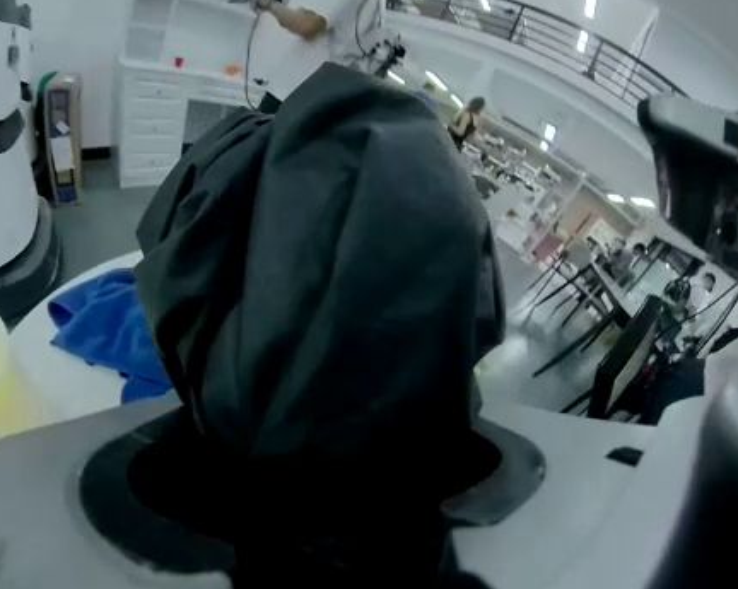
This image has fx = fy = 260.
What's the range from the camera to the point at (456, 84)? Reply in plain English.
Approximately 3.76 m.
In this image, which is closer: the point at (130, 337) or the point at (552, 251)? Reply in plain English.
I'd say the point at (130, 337).
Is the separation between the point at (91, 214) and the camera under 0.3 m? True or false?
False
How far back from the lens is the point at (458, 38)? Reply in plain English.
3.16 m or so.
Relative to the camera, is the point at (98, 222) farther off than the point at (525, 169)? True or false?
False
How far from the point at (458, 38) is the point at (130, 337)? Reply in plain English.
The distance is about 5.59 m.
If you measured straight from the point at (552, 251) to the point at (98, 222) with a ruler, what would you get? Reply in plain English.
Roughly 5.21 m.
